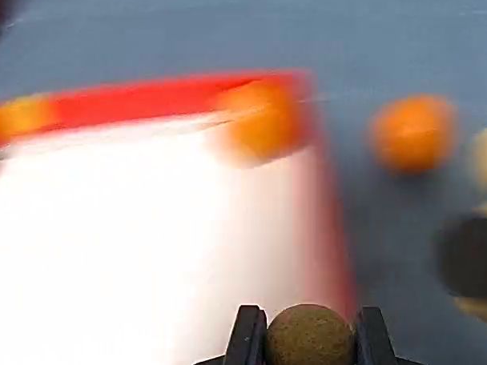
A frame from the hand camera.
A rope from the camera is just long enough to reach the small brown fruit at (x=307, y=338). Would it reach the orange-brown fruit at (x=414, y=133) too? No.
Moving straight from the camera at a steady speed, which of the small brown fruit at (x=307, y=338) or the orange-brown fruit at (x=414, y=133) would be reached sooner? The small brown fruit.
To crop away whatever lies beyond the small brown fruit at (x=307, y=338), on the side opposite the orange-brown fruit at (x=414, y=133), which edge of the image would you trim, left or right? Left.
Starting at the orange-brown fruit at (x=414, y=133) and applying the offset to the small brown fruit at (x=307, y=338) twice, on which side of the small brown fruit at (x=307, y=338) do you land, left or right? Left.
